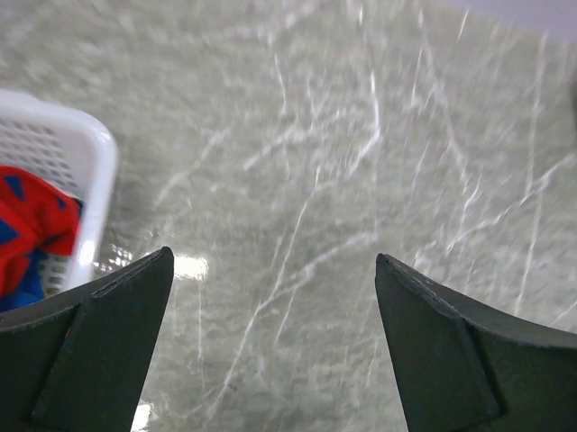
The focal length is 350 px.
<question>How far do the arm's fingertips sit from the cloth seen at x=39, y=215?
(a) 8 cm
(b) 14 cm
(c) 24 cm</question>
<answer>c</answer>
